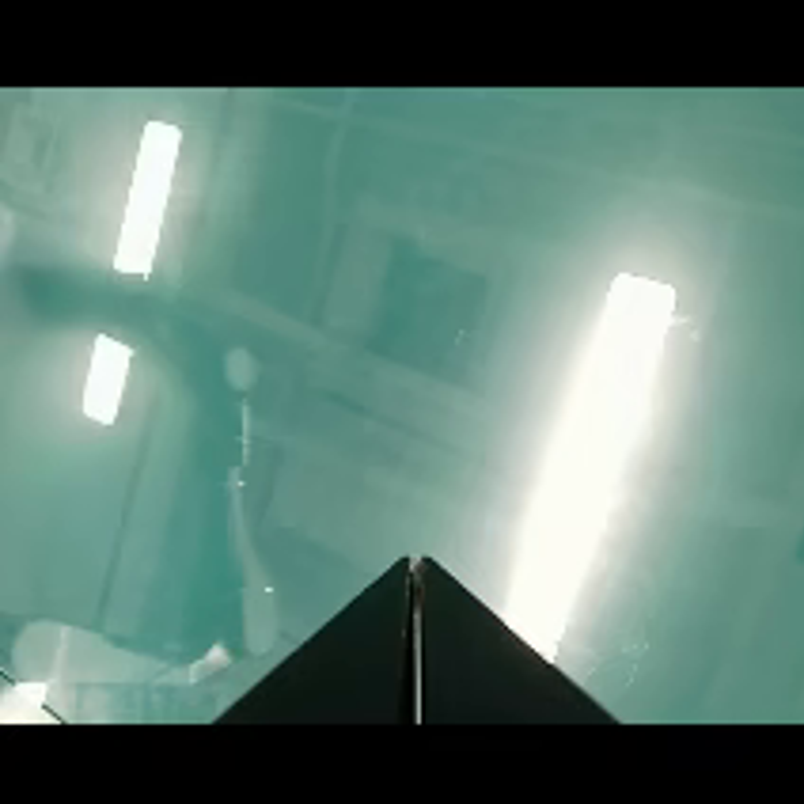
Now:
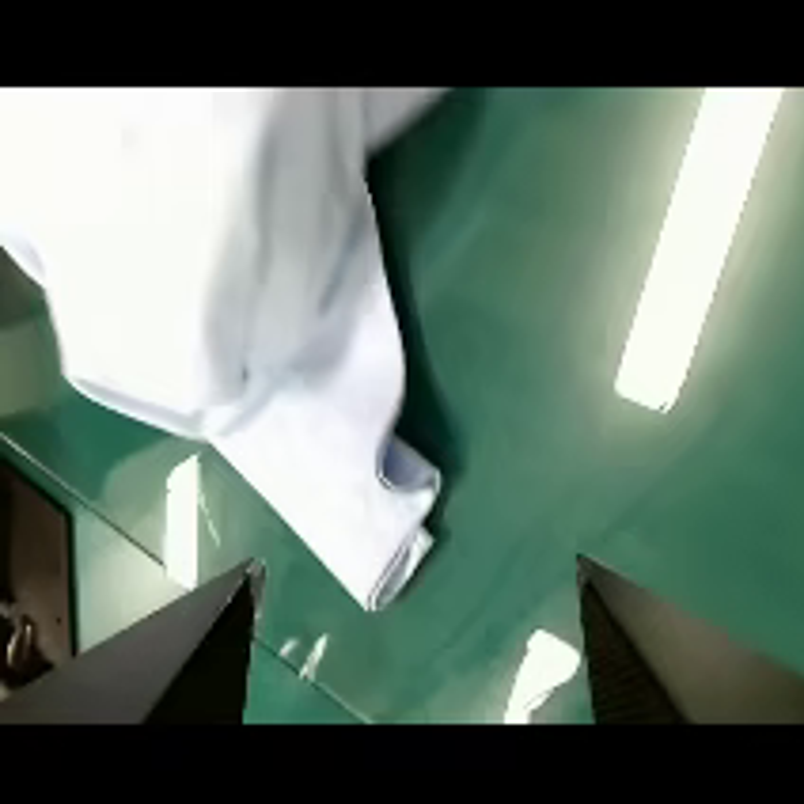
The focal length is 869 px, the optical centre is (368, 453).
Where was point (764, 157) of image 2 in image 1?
[666, 390]
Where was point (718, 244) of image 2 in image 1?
[636, 447]
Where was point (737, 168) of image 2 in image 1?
[648, 396]
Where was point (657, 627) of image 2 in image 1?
on the gripper
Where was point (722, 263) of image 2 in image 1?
[639, 461]
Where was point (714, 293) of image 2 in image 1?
[633, 483]
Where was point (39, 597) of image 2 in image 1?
out of view
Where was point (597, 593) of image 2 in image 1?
on the gripper
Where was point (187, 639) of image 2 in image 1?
on the gripper
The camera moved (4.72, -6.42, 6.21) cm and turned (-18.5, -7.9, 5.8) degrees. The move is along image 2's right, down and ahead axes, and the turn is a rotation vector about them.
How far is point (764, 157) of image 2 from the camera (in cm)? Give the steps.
Same point in image 1: (666, 390)
Lens distortion: small
Corrected for the turn = (666, 390) rotated by (18.5, 7.9, -5.8) degrees = (818, 34)
Shift in y = 34 - 157 = -123 px
Pixels from centre = 34 - 453 = -419 px
Depth = (focal length × move down - pixels from centre × move ahead) / shift = (869 × (-6.42) - (-419) × 6.21) / (-123) = (-5578.98 - (-2601.99)) / (-123) = -2976.99 / (-123) = 24.2 cm
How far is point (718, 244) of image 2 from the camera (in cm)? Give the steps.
Same point in image 1: (636, 447)
Lens distortion: small
Corrected for the turn = (636, 447) rotated by (18.5, 7.9, -5.8) degrees = (780, 109)
Shift in y = 109 - 244 = -135 px
Pixels from centre = 109 - 453 = -344 px
Depth = (focal length × move down - pixels from centre × move ahead) / shift = (869 × (-6.42) - (-344) × 6.21) / (-135) = (-5578.98 - (-2136.24)) / (-135) = -3442.74 / (-135) = 25.5 cm
